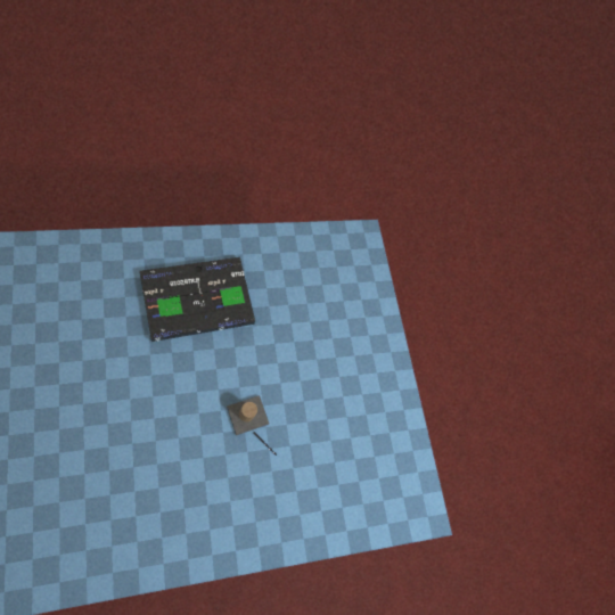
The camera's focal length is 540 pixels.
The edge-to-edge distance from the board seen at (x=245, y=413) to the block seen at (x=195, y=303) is 0.156m.
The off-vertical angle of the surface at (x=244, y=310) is 90°.
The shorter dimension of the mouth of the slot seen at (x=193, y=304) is 0.048m.
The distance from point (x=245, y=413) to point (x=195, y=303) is 0.266m.
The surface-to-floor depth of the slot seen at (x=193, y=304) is 0.005m.
